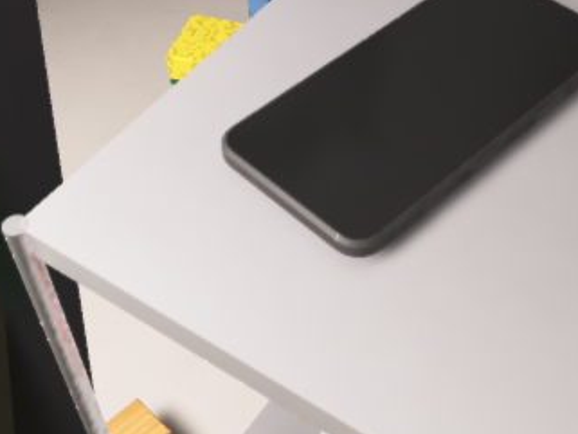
Depth reading at the point at (355,2) (cm)? -> About 38.2 centimeters from the camera.
Depth reading at the point at (330,56) (cm)? -> About 36.1 centimeters from the camera.
Depth reading at the phone at (416,108) (cm)? -> About 32.9 centimeters from the camera.
